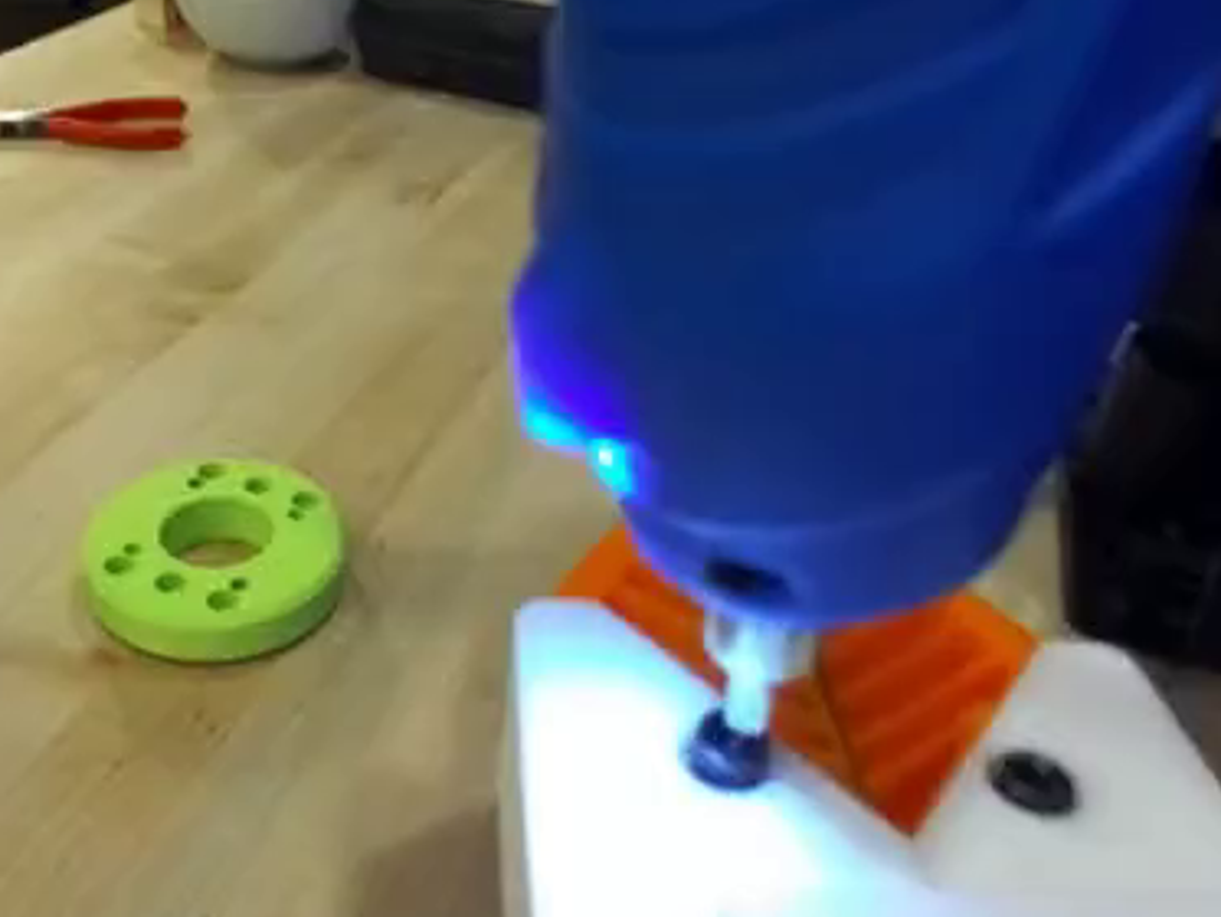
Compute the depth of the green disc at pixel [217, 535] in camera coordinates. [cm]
Approximately 42.2 cm.
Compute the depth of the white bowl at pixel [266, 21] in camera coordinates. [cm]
Approximately 81.2 cm.
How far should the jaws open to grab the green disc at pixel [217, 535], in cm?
Close to 8.4 cm.
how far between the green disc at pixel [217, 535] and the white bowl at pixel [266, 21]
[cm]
It comes to 51.1 cm.
